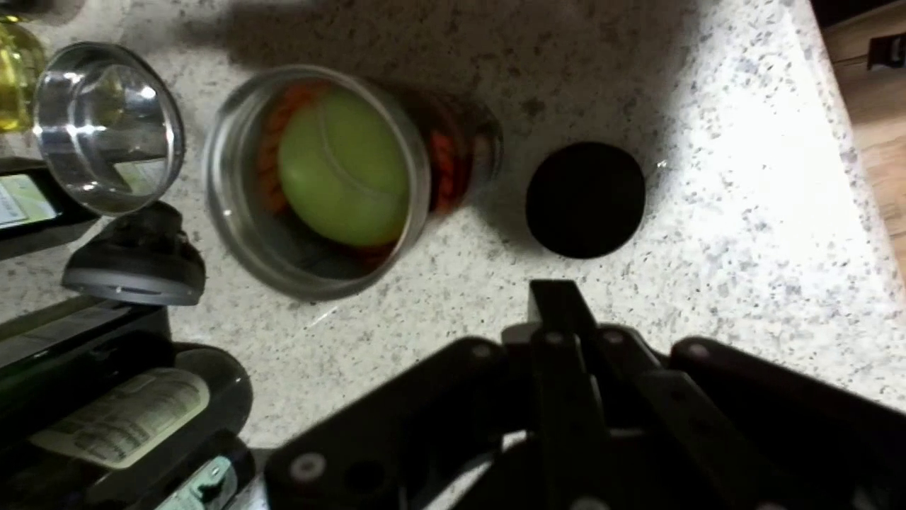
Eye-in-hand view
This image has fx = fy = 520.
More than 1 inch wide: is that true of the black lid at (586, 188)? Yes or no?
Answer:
yes
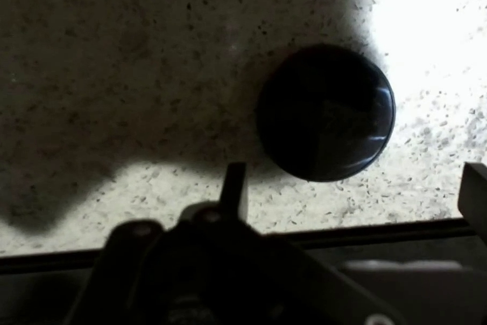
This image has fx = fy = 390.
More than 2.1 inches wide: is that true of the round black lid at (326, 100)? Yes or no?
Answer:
yes
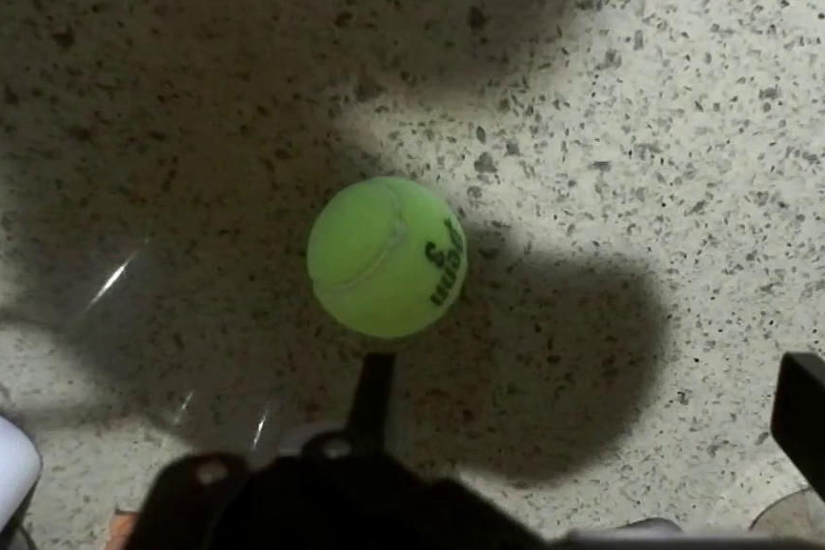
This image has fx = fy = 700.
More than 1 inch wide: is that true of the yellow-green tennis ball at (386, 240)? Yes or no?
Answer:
yes
